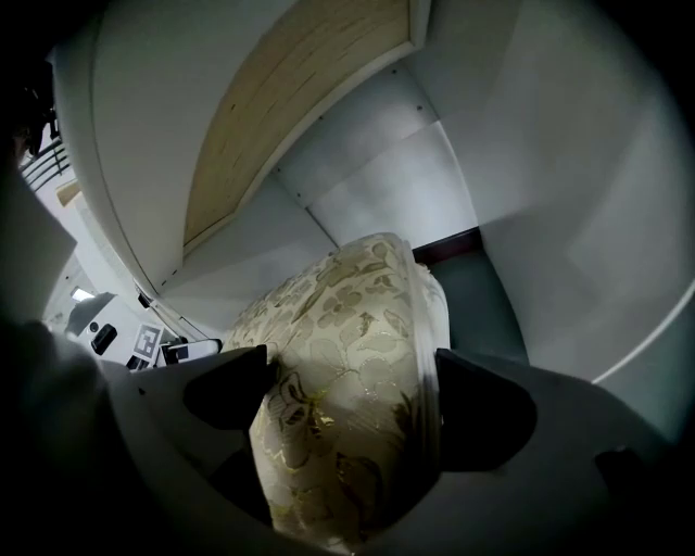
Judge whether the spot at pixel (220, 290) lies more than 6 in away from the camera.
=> Yes
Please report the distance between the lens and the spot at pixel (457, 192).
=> Close to 48.7 cm.
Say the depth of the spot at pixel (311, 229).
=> 67.2 cm or so.
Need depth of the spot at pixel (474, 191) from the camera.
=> Maybe 41.8 cm.
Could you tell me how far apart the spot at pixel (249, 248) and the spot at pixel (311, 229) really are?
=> I get 28.8 cm.
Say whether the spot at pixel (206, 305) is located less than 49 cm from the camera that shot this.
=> Yes
